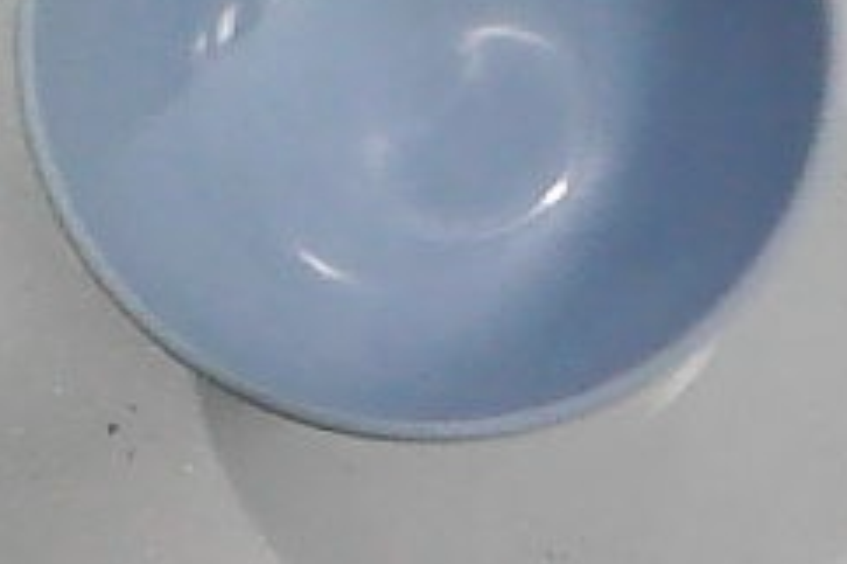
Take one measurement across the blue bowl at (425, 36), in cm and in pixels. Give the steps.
Physical size ≈ 13.0 cm
Edges: (22, 47), (827, 47)
Size in pixels = 827 − 22 = 805 px
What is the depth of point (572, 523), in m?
0.307
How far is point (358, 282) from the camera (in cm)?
32.3
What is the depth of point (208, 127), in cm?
32.2
